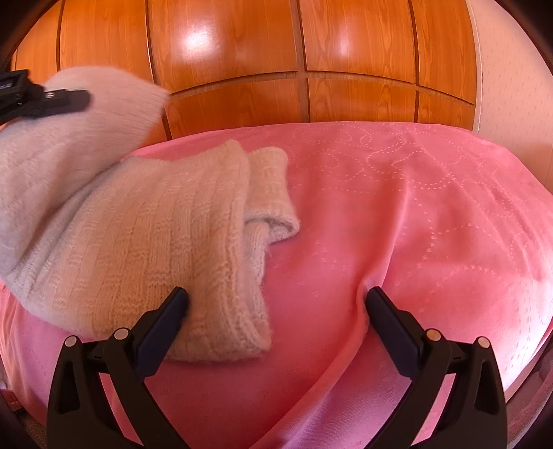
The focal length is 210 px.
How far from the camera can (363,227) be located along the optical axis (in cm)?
15.2

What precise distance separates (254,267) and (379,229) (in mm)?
96

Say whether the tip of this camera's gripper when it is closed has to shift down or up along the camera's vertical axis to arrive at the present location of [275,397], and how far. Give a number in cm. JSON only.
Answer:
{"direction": "down", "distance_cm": 4.0}

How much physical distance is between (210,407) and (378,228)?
157 millimetres

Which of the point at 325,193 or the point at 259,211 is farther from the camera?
the point at 325,193

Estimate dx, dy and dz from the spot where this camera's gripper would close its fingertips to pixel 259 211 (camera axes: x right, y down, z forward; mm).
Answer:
(-12, -48, 8)

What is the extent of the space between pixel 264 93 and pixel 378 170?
38.2 cm

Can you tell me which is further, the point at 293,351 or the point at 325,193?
the point at 325,193

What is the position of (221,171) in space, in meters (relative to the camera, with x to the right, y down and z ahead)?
(-0.045, -0.047, 0.165)

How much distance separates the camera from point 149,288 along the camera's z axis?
0.100 metres

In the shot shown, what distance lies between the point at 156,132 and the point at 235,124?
22.3cm

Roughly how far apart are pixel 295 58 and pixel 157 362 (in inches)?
23.50

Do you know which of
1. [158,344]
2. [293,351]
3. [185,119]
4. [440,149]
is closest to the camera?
[158,344]

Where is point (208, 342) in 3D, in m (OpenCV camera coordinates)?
(-0.032, 0.052, 0.085)

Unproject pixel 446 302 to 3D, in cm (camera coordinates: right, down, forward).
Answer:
(10.1, 4.3, 9.2)

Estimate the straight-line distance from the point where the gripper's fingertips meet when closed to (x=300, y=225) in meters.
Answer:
0.053

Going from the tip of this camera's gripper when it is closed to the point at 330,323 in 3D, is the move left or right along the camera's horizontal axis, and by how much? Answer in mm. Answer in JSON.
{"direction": "right", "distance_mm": 27}

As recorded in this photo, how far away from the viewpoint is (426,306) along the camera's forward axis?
0.094 m

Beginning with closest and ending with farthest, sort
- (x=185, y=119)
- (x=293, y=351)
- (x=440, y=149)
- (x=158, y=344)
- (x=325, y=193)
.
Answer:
(x=158, y=344) < (x=293, y=351) < (x=325, y=193) < (x=440, y=149) < (x=185, y=119)

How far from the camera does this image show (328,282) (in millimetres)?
121

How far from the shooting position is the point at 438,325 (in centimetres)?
8.3

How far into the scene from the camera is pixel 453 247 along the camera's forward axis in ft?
0.406

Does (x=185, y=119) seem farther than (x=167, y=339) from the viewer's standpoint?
Yes

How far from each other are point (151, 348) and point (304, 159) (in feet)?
0.841

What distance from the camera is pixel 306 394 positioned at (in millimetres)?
74

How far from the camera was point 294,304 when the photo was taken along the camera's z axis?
0.112 m

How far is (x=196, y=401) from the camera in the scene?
74 millimetres
